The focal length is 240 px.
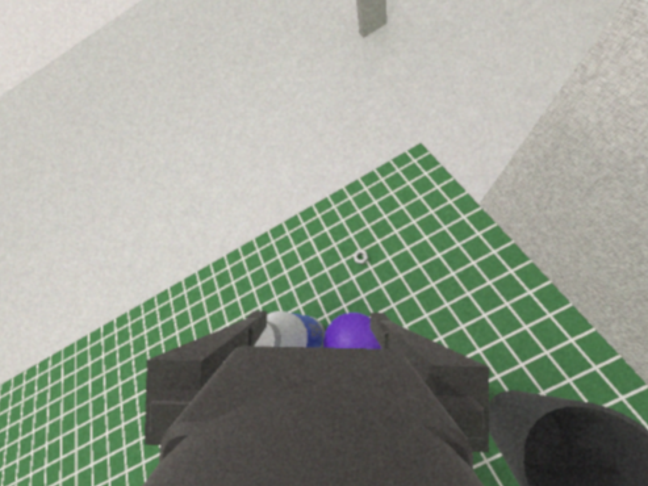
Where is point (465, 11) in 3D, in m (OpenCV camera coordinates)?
(0.889, -1.453, 1.537)

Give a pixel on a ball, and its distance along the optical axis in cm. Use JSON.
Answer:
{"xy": [350, 332], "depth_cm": 23.6}

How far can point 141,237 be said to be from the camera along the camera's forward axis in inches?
62.07

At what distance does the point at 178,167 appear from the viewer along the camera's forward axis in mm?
1716

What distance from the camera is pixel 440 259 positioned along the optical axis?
11.81 inches

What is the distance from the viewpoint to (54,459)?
0.334 m

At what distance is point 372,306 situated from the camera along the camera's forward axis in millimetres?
301

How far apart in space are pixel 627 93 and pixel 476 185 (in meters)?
0.841

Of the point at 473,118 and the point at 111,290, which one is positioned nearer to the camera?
the point at 473,118

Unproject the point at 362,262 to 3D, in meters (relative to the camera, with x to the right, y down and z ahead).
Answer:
(0.049, 0.025, 0.314)

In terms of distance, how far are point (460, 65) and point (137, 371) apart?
1924 mm

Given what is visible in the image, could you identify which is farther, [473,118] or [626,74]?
[473,118]

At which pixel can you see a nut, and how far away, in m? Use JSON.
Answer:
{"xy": [360, 252], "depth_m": 0.320}

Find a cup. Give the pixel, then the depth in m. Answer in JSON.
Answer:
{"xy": [572, 445], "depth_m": 0.210}

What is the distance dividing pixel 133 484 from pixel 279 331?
319 millimetres

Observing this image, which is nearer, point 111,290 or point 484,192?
point 484,192

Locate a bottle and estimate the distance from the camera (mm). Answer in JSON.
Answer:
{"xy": [292, 331], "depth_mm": 214}

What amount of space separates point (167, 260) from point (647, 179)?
182.0 cm

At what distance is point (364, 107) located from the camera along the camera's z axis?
4.854ft

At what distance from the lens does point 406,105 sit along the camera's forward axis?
140.6 cm

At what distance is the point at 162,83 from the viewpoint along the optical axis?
2.144 meters
